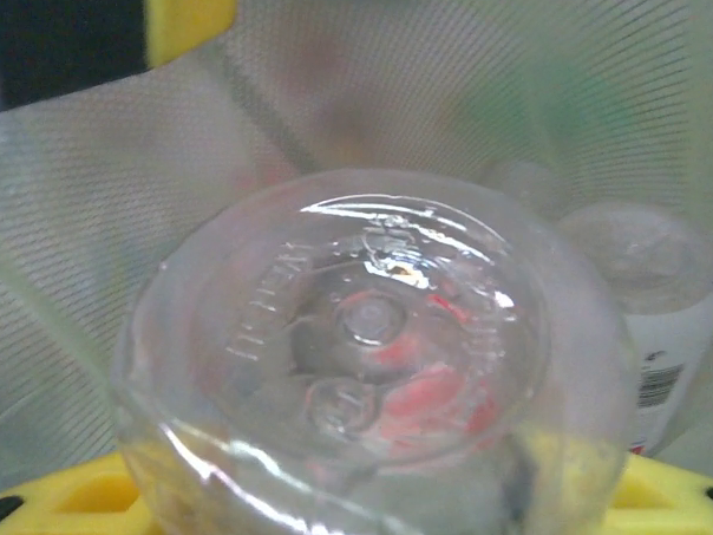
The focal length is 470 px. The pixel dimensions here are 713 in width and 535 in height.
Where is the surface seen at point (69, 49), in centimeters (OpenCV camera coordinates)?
(-6.5, -4.9, 10.4)

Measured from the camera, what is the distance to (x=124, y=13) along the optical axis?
106 millimetres

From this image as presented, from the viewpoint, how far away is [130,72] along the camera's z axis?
0.114 meters

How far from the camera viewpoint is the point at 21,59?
0.100 m

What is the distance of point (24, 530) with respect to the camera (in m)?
0.057

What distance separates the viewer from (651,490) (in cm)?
6.6

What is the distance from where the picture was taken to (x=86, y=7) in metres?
0.102

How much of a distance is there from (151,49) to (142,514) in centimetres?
10.4

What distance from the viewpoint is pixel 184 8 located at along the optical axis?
118 mm

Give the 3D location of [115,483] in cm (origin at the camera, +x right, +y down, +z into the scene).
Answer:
(-3.7, 3.3, 7.0)

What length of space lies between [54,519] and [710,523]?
0.083 meters

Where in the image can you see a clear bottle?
[374,354]

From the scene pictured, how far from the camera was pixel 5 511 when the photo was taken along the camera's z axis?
60 millimetres

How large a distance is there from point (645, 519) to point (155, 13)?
0.135m

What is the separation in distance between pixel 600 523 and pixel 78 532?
0.065 m
